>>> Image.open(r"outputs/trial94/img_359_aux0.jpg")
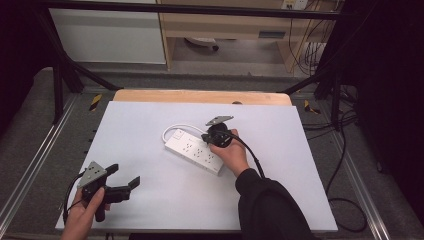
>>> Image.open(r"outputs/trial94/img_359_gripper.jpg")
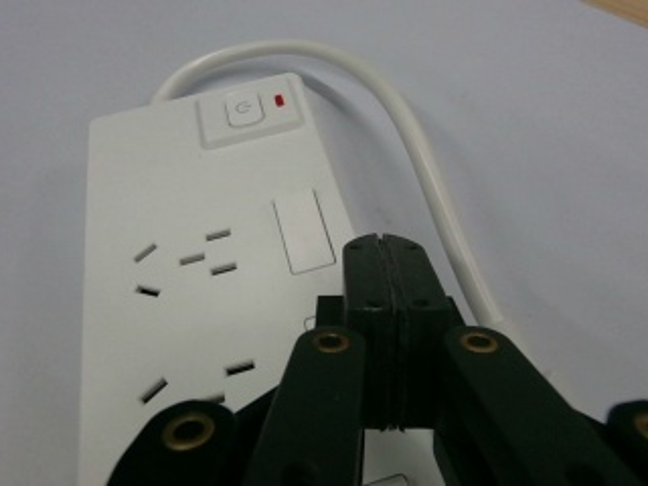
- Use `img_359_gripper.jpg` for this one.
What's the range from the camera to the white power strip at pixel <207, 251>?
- roughly 0.138 m
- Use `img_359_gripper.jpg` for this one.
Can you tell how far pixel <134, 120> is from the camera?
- roughly 0.172 m
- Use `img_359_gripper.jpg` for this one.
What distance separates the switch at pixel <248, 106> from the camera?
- roughly 0.166 m
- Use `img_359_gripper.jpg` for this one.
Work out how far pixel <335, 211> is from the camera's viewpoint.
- roughly 0.141 m
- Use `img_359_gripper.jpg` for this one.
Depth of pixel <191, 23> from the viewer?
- roughly 0.247 m
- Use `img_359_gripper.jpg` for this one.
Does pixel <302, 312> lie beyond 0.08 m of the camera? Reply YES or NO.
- YES
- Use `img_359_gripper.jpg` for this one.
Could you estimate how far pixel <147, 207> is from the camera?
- roughly 0.149 m
